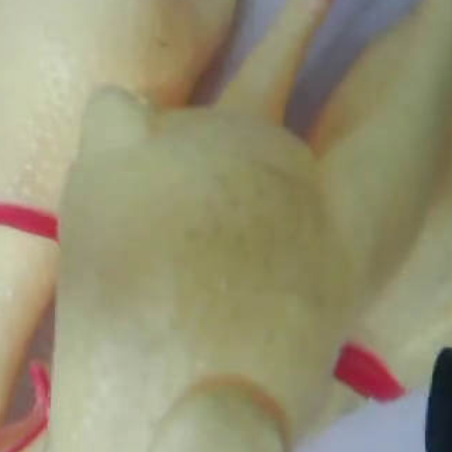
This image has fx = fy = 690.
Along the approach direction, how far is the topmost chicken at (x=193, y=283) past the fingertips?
3.0cm
